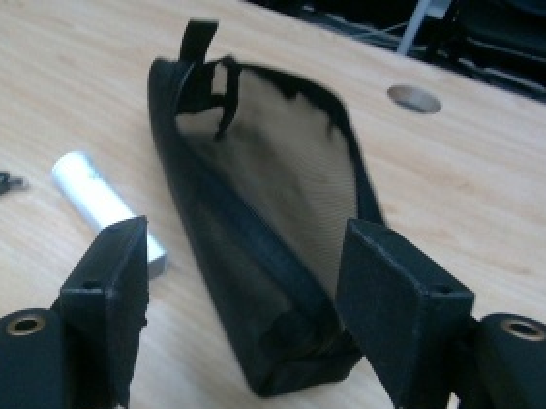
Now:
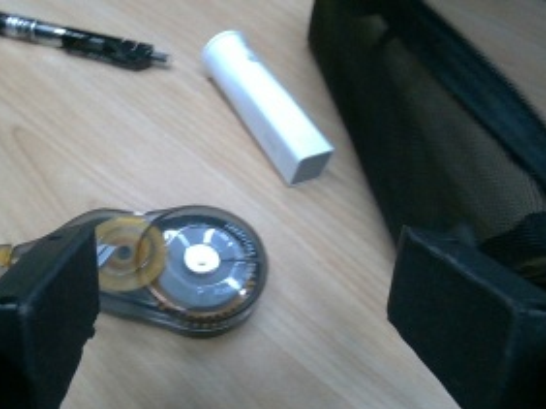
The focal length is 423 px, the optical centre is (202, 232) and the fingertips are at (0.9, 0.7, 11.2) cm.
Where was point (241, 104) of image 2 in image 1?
[89, 219]
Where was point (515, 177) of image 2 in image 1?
[270, 286]
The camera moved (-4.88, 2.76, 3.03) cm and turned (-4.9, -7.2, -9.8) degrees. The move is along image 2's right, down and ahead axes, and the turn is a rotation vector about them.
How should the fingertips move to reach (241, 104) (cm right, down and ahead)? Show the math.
Same point in image 1: (89, 219)
Lens distortion: small
Corrected for the turn = (89, 219) rotated by (4.9, 7.2, 9.8) degrees = (150, 169)
Parallax in x = 150 − 241 = -91 px
Pixels from centre = 150 − 202 = -52 px
Depth = (focal length × move right − pixels from centre × move ahead) / parallax = (423 × (-4.88) − (-52) × 3.03) / (-91) = (-2064.24 − (-157.56)) / (-91) = -1906.68 / (-91) = 21.0 cm
Right of the camera = (x − centre x) × depth / focal length = (241 − 202) × 21.0 / 423 = 1.9 cm
Down from the camera = (y − centre y) × depth / focal length = (104 − 232) × 21.0 / 423 = -6.4 cm
Offset = (right, down, depth) − fingertips = (1.9, -6.4, 21.0) − (0.9, 0.7, 11.2) = (1.0, -7.1, 9.8) cm
Between the fingers? no
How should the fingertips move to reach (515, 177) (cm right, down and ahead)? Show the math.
Same point in image 1: (270, 286)
Lens distortion: small
Corrected for the turn = (270, 286) rotated by (4.9, 7.2, 9.8) degrees = (317, 266)
Parallax in x = 317 − 515 = -198 px
Pixels from centre = 317 − 202 = 115 px
Depth = (focal length × move right − pixels from centre × move ahead) / parallax = (423 × (-4.88) − 115 × 3.03) / (-198) = (-2064.24 − 348.45) / (-198) = -2412.69 / (-198) = 12.2 cm
Right of the camera ≈ 9.2 cm
Down from the camera ≈ -1.6 cm
Offset = (right, down, depth) − fingertips = (9.2, -1.6, 12.2) − (0.9, 0.7, 11.2) = (8.3, -2.3, 1.0) cm
Between the fingers? no
